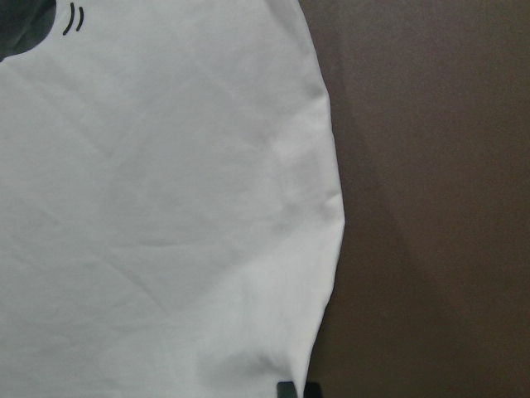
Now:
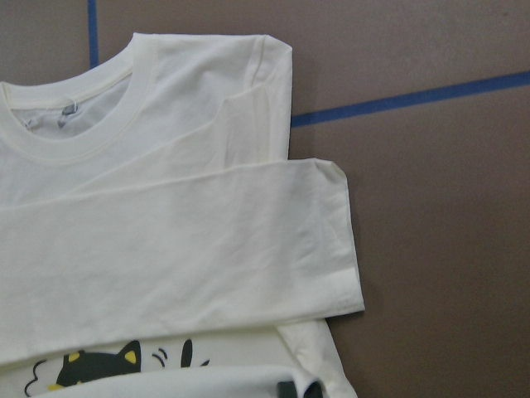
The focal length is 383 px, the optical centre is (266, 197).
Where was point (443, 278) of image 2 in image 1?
out of view
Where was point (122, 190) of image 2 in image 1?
out of view
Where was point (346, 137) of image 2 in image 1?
out of view
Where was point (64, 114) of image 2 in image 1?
out of view
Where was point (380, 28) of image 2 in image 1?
out of view
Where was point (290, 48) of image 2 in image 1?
out of view
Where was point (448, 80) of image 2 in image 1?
out of view
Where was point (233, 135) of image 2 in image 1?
out of view
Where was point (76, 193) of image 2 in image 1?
out of view
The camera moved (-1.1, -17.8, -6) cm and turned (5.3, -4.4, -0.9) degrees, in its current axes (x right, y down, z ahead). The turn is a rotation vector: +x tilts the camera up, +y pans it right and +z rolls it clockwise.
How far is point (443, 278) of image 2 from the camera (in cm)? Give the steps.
Match in image 1: out of view, so can't triangulate
Depth by eye ~ 27.6 cm
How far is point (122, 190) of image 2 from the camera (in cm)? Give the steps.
Match in image 1: out of view, so can't triangulate
Depth by eye ~ 34.8 cm
